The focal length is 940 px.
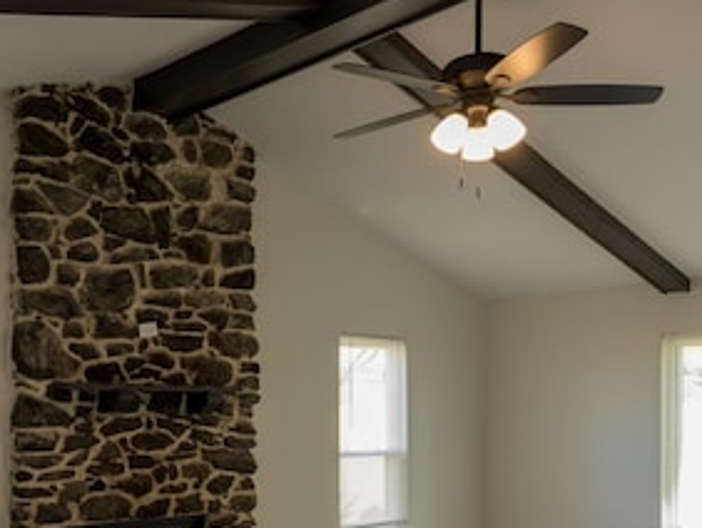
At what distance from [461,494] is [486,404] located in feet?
2.70

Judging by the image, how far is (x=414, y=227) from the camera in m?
7.36

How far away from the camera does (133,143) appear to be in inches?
228

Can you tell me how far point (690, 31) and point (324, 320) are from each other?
338cm

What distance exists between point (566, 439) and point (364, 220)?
247cm

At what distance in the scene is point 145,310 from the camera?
577 centimetres

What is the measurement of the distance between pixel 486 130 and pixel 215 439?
3260 mm

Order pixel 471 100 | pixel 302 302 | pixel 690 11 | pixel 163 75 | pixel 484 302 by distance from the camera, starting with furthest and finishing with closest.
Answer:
pixel 484 302, pixel 302 302, pixel 163 75, pixel 690 11, pixel 471 100

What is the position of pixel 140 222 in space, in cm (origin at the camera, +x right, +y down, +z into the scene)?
(-132, -25, 579)

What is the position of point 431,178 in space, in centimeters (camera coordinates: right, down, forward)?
(52, -56, 649)

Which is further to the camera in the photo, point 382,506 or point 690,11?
point 382,506

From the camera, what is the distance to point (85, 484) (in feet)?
17.4

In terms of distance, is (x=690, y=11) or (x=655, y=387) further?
(x=655, y=387)

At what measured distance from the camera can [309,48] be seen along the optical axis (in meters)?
4.72

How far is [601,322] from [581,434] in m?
0.91

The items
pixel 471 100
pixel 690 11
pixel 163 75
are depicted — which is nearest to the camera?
pixel 471 100

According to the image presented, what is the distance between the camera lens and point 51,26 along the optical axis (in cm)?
418

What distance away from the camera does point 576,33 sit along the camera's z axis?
3343 millimetres

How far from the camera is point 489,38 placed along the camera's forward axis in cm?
485

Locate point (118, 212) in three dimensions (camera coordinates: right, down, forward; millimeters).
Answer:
(-1430, -311, 5673)

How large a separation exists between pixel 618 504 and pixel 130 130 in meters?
4.69

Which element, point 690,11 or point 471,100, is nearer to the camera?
point 471,100

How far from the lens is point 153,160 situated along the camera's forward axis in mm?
5888
